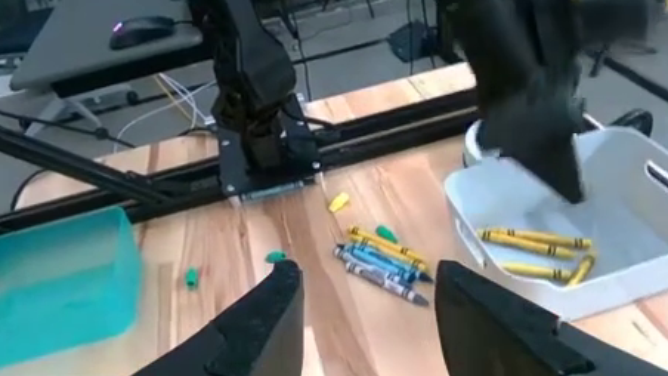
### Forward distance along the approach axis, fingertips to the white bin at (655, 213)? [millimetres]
308 millimetres.

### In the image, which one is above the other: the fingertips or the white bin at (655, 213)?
The white bin at (655, 213).

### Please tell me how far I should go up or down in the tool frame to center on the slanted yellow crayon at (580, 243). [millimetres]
139 millimetres down.

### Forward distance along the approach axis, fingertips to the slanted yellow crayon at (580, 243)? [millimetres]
305 millimetres.

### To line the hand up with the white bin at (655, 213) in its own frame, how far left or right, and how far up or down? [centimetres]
28.6 centimetres right and 11.1 centimetres down.

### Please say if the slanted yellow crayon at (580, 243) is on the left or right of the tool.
Right.

